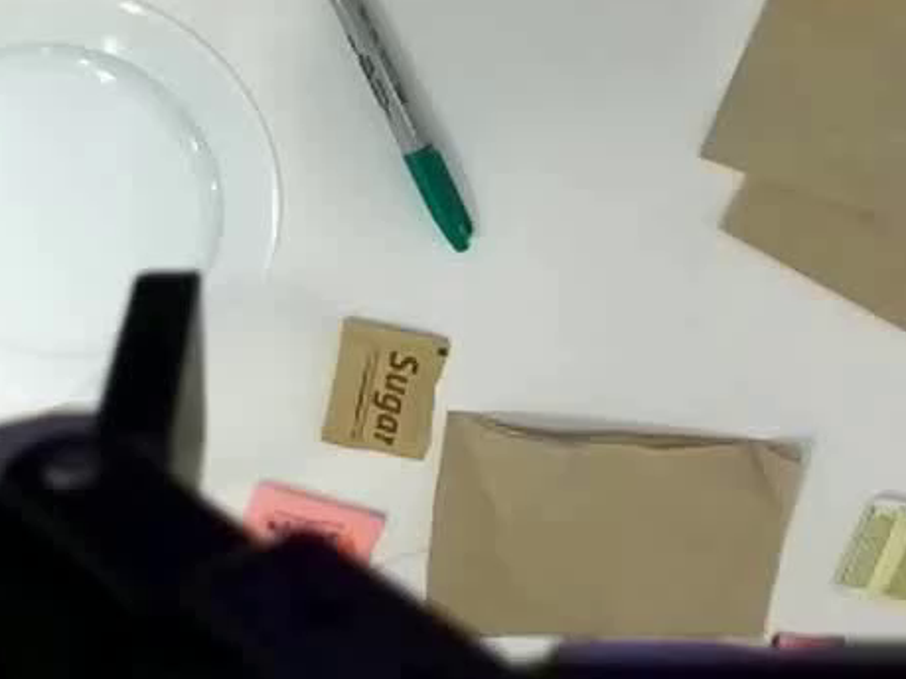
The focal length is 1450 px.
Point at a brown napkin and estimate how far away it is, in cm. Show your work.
Pixel: (608, 535)
Opposite edges: (432, 520), (778, 553)
Size in the image = √((778 - 432)² + (553 - 520)²) = 348 px
Physical size ≈ 16.0 cm
Distance from the camera = focal length × physical size / size in the image = 1450 × 16.0 / 348 = 66.7 cm
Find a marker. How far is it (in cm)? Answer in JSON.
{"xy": [433, 180], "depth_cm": 59.7}
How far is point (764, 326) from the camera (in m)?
0.632
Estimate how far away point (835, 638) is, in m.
0.686
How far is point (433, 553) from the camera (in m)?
0.671
